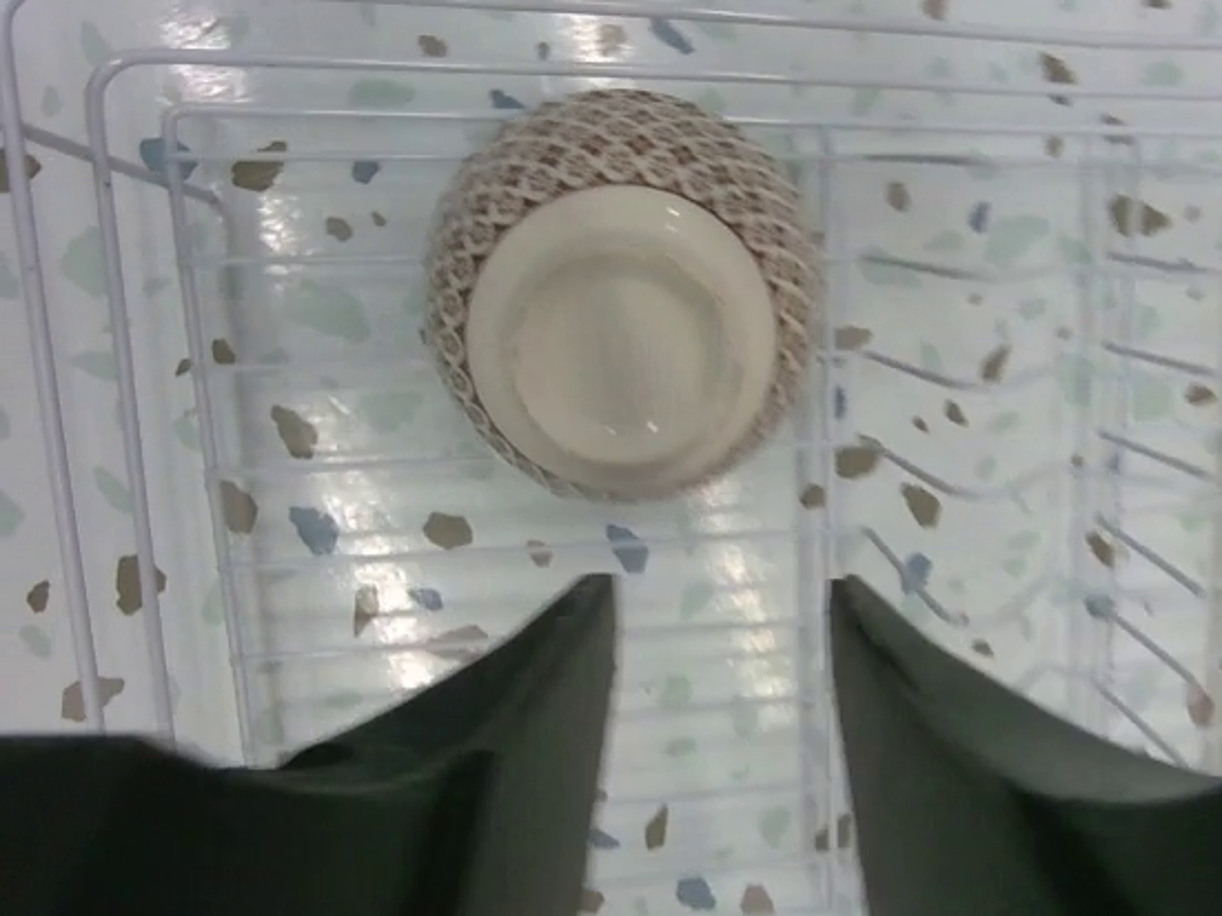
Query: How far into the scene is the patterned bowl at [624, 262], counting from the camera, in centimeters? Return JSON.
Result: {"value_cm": 20.0}
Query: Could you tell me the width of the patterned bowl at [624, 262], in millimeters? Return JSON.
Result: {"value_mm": 97}
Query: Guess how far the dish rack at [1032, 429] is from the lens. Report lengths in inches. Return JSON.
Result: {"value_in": 12.9}
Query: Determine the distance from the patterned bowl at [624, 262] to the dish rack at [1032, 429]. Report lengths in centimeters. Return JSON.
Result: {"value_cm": 19.1}
